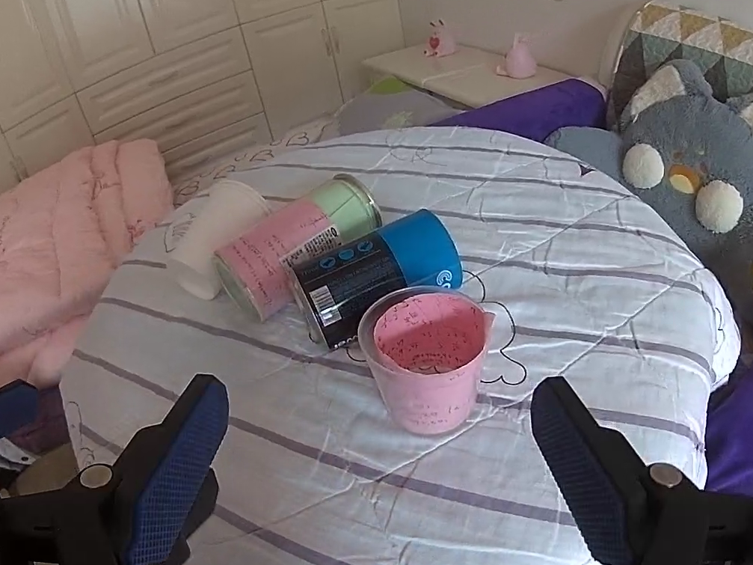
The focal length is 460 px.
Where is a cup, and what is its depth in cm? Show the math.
Pixel: (425, 342)
Edges: (405, 429), (433, 289)
Apparent size = sqrt((433 - 405)^2 + (429 - 289)^2) = 143 px
Physical size ≈ 8.3 cm
Distance from the camera = focal length * physical size / apparent size = 460 * 8.3 / 143 = 26.7 cm
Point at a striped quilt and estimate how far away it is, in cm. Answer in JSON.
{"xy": [358, 548], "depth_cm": 21.2}
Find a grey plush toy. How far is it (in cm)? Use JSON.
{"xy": [712, 166], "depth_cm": 66.7}
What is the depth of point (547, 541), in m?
0.197
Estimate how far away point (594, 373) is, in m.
0.270
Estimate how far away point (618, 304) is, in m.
0.309
